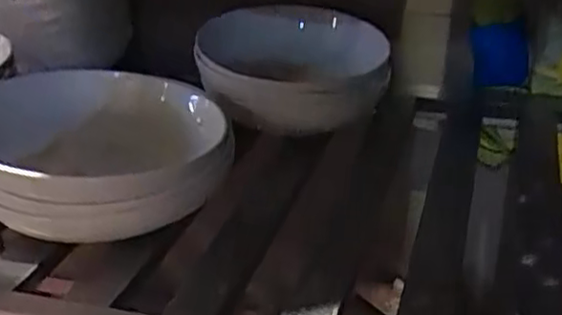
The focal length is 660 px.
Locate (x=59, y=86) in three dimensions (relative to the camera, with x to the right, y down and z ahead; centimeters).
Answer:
(-20.5, -6.6, 64.9)

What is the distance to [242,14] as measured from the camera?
775mm

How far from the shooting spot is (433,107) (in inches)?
30.81

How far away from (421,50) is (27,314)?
1.477ft

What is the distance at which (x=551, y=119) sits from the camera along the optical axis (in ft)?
2.412

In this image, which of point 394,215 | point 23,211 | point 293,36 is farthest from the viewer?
point 293,36

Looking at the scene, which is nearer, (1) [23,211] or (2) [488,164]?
(1) [23,211]

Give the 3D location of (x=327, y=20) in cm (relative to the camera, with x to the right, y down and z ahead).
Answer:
(5.2, -15.0, 73.6)

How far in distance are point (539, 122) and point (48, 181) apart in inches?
21.07

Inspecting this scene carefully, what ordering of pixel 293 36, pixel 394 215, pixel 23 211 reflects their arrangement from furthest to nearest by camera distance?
pixel 293 36 > pixel 394 215 > pixel 23 211

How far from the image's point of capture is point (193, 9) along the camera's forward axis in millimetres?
921

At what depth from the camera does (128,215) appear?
0.503 meters

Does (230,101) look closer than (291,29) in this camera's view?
Yes

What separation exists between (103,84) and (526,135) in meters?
0.476

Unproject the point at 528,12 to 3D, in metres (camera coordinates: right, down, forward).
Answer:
(0.281, -0.165, 0.743)

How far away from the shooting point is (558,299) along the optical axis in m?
0.854

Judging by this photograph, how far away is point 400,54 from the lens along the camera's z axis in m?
0.710

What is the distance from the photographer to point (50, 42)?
31.81 inches

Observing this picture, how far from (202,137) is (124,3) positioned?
1.320 ft

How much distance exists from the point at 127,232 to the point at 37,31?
385 millimetres

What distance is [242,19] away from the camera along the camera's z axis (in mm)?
783

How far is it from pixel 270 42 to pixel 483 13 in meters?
0.248

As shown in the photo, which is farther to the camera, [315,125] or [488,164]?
[488,164]
